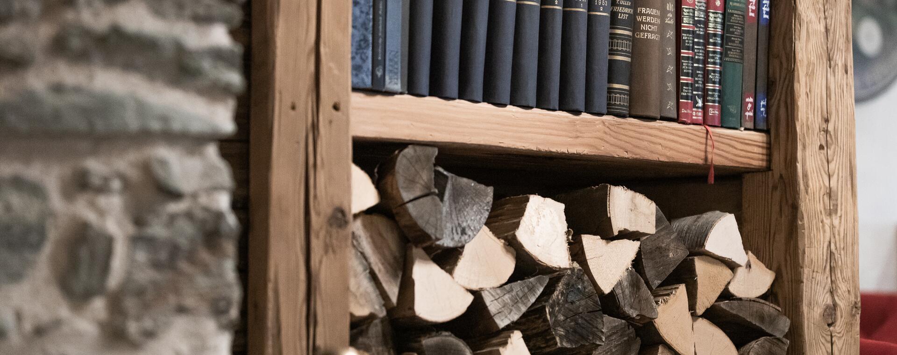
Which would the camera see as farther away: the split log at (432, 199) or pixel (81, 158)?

The split log at (432, 199), I'd say.

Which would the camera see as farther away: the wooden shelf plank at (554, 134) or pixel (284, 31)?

The wooden shelf plank at (554, 134), I'd say.

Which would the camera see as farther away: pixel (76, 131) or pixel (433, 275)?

Pixel (433, 275), I'd say.

